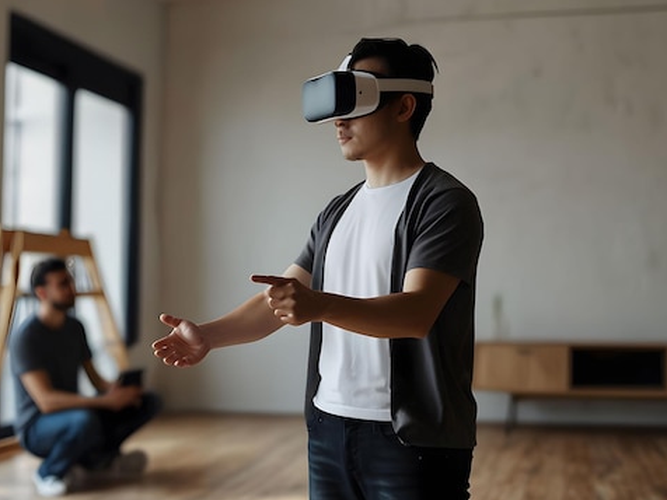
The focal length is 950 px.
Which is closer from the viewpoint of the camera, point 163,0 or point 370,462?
point 370,462

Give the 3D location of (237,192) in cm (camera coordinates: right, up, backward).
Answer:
(-65, 39, -642)

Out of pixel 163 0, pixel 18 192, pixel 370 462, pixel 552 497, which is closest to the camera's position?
pixel 370 462

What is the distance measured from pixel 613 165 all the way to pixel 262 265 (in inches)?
91.8

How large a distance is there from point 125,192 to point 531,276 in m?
2.70

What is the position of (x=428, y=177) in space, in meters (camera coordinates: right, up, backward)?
(0.14, 0.11, -1.42)

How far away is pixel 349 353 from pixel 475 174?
15.5ft

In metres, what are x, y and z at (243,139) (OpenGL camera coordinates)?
(-0.61, 0.75, -6.41)

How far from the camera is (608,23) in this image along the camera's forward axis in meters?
5.87

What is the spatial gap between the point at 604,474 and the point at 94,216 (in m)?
3.58

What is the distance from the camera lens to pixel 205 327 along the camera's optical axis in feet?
4.71

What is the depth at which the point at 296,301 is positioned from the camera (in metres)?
1.15

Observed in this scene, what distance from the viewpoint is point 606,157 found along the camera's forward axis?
5862 mm

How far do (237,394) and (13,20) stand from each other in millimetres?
2797

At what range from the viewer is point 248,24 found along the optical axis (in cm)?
642

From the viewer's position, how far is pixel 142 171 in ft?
21.0

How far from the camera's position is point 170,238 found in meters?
6.55

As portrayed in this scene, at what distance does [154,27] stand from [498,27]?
7.57 feet

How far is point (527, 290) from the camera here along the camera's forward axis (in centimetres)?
591

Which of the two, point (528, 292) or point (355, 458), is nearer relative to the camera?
point (355, 458)

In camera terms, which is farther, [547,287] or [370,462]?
[547,287]

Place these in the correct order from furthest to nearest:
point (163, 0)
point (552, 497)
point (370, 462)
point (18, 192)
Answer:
point (163, 0), point (18, 192), point (552, 497), point (370, 462)

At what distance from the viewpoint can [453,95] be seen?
19.8 feet
